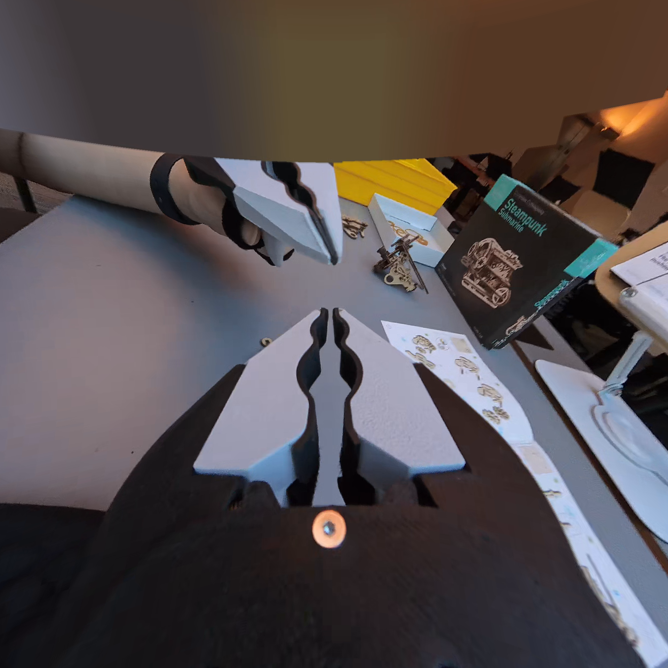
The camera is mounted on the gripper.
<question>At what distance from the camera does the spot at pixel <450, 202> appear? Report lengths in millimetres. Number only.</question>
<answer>3212</answer>
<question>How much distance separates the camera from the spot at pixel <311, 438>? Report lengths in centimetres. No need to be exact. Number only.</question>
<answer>7</answer>
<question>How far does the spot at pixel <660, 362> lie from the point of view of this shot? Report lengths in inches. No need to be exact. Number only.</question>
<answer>46</answer>
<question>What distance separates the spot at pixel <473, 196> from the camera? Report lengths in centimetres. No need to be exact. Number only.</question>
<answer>356</answer>
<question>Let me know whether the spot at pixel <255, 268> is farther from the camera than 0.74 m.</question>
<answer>no</answer>
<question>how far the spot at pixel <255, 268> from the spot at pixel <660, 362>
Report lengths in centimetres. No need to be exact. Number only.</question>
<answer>171</answer>
